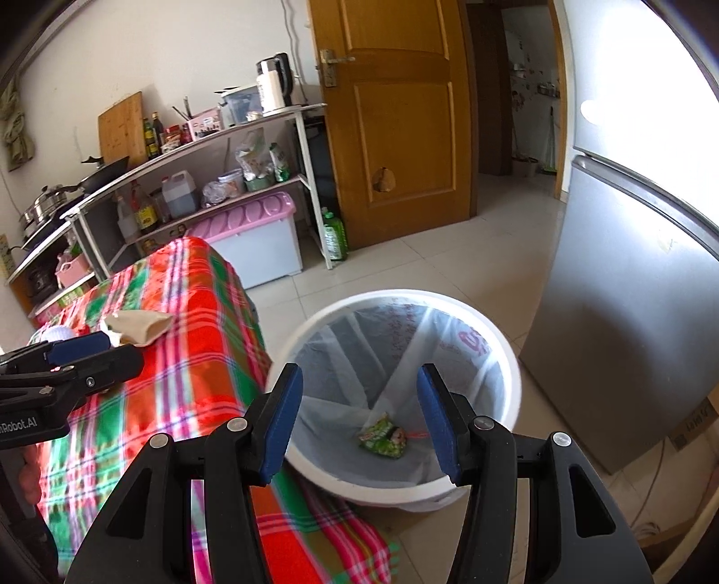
Estimate how far from the lens the bin located at column 503, row 355 is. Tell me briefly.

Maybe 9.4 inches.

Quick one: the spot at pixel column 366, row 519 nearer the lens than the spot at pixel column 477, row 159? Yes or no?

yes

Along the viewing direction, how far away is the spot at pixel column 166, row 443? Answer in a sentence.

The depth is 2.4 inches.

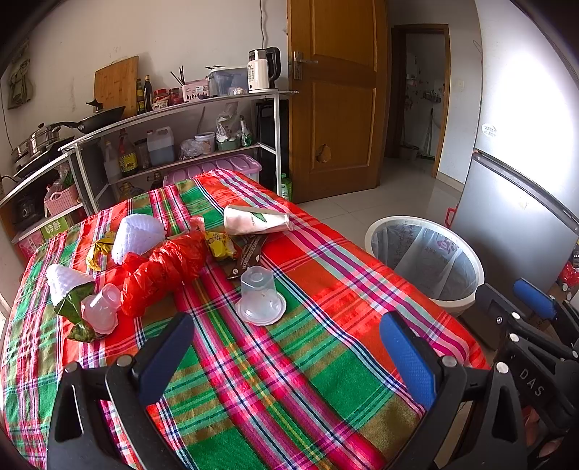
Estimate how far from the lens the crumpled red plastic bag located at column 163, row 271 is. Tell me briefly.

Maybe 7.3 inches.

Quick one: the brown wrapper located at column 250, row 253 nearer the lens than the plaid tablecloth located at column 290, row 362? Yes or no?

no

Along the viewing direction, how far away is the wooden door located at column 337, row 109? Answer in a sentence.

The depth is 45.3 inches.

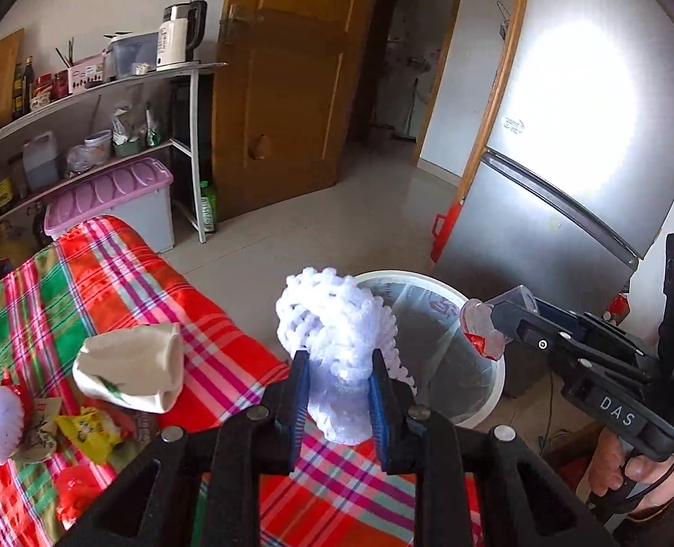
Estimate how far from the lens the spot at pixel column 467, row 287 is. Tell me briefly.

Maybe 29.2 inches.

Quick one: the crumpled white paper bag located at column 130, row 369 nearer the lens than the spot at pixel column 166, row 299? Yes or no?

yes

Along the viewing direction, how far away is the white bin located at column 493, row 397? Answer in a sentence.

The depth is 10.3 inches.

